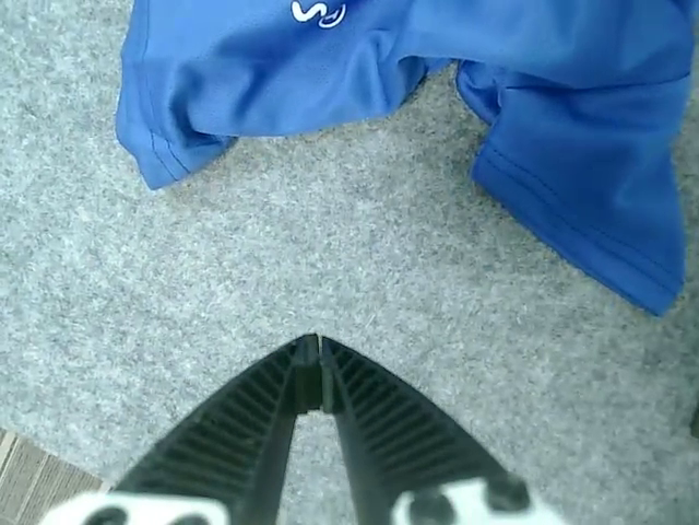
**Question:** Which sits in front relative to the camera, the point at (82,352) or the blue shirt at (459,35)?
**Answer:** The blue shirt at (459,35).

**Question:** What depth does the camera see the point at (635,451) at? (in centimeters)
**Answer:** 22.8 centimeters.

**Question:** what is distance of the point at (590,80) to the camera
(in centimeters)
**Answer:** 15.5 centimeters.

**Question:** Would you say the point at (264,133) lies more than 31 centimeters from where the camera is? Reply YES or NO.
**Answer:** NO.

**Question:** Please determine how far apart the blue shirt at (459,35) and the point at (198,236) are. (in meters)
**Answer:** 0.138 meters.

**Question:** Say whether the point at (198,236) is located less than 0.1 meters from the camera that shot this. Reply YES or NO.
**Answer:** NO.

